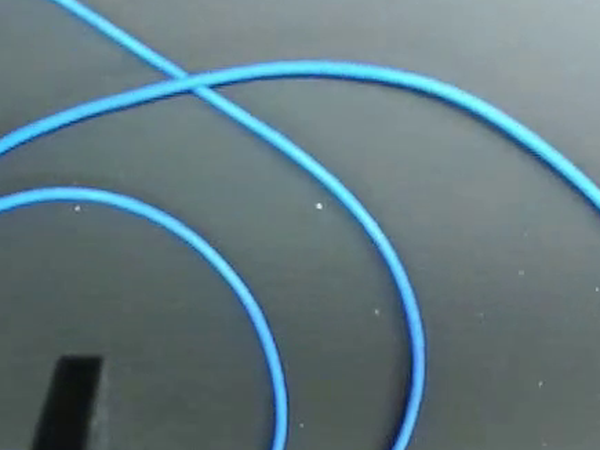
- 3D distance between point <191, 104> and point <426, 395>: 18.6 centimeters
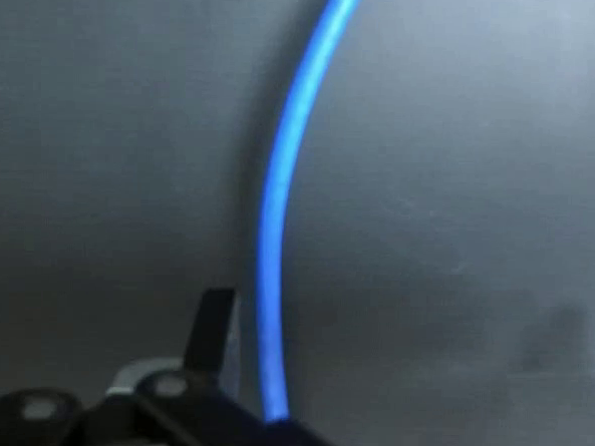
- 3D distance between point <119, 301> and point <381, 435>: 7.6 centimeters
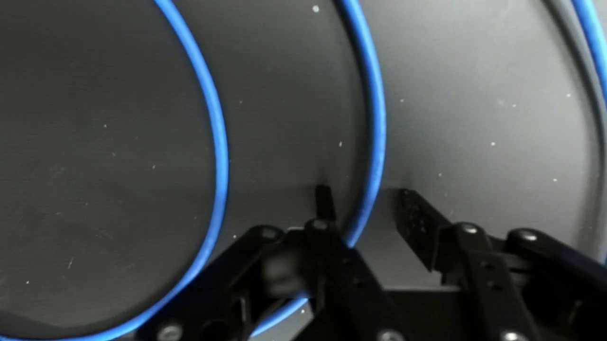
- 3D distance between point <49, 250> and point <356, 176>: 17.0 centimeters
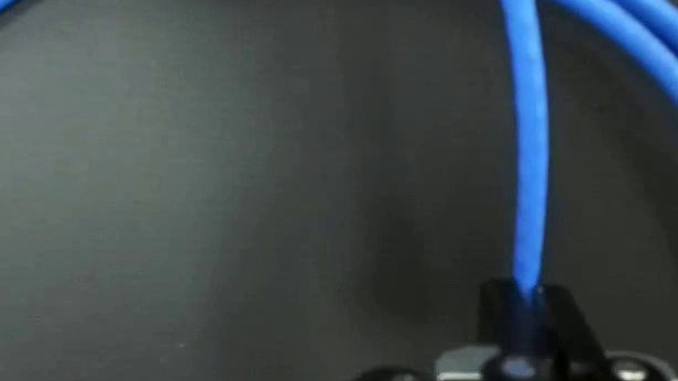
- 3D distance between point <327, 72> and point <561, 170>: 5.6 centimeters
